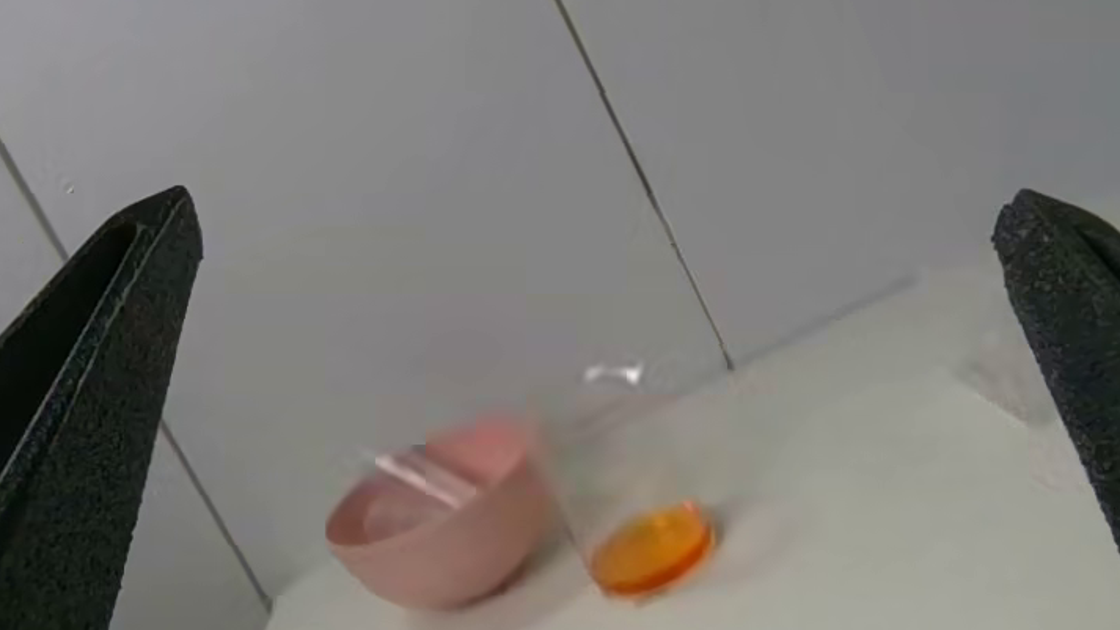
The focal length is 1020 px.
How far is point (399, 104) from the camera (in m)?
0.72
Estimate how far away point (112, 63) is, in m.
0.71
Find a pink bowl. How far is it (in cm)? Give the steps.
Location: (432, 567)
Edges: (357, 579), (539, 470)
Apparent size = √((539 − 357)² + (579 − 470)²) = 212 px
Physical size ≈ 12.4 cm
Distance from the camera = focal length × physical size ÷ apparent size = 1020 × 12.4 ÷ 212 = 59.7 cm
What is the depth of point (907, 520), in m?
0.48
